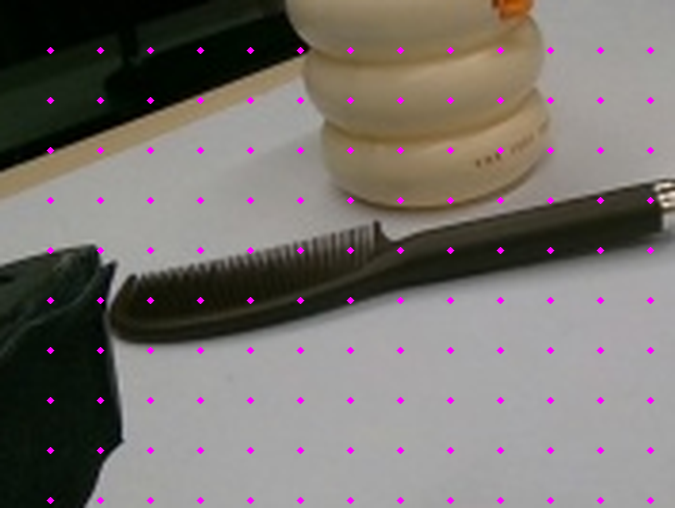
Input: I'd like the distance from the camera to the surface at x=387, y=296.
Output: Roughly 30.0cm.
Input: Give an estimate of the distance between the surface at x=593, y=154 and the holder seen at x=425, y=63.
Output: Roughly 10.0cm.
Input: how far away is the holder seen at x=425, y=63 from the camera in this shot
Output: Roughly 31.1cm.
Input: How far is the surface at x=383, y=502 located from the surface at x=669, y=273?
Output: Roughly 13.2cm.
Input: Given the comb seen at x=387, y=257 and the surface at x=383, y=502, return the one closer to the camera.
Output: The surface at x=383, y=502.
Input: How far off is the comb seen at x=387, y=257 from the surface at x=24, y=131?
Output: Roughly 153.8cm.
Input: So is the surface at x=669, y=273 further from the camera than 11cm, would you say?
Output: Yes.
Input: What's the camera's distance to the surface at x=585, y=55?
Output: Roughly 47.2cm.
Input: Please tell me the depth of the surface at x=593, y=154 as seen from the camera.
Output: Roughly 36.3cm.
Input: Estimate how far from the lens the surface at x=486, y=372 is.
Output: Roughly 25.1cm.
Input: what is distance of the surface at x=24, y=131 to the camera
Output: Roughly 169.3cm.
